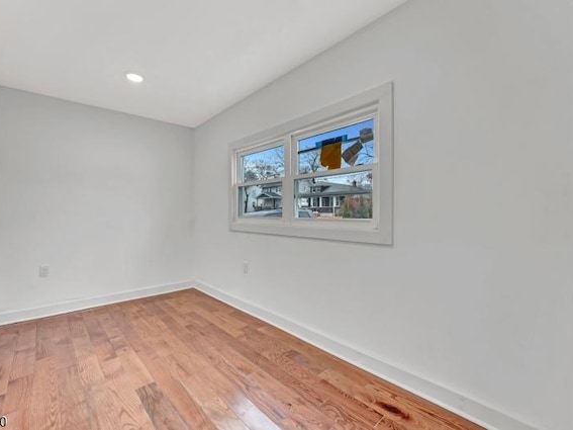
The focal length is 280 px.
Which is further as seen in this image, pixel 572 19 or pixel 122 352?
pixel 122 352

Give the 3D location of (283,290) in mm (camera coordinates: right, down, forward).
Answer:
(-32, 687, 2557)

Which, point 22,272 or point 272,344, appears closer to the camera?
point 272,344

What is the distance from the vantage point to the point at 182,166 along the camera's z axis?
12.5 ft

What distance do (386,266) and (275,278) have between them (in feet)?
3.73

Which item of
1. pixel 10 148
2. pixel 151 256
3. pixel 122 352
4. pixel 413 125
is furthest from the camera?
pixel 151 256

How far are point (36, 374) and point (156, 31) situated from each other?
2388 mm

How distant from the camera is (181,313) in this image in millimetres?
2902

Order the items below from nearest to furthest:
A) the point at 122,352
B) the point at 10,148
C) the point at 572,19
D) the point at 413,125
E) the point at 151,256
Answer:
the point at 572,19 → the point at 413,125 → the point at 122,352 → the point at 10,148 → the point at 151,256

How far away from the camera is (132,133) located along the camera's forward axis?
11.1 feet

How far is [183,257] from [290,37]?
298 cm

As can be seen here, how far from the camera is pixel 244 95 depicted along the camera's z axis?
292cm

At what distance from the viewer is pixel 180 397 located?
159 cm

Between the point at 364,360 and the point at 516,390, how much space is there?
803mm

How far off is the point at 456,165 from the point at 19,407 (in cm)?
267

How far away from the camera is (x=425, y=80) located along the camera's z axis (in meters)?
1.64

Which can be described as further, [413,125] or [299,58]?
[299,58]

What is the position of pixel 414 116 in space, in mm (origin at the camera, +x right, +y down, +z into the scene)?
(750, -576, 1686)

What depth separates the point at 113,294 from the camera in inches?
127

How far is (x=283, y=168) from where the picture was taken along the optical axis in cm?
267

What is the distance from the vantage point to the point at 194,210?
3.91 m

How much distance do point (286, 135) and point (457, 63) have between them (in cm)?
137

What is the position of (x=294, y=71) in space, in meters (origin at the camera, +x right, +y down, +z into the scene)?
(0.06, -1.23, 2.41)
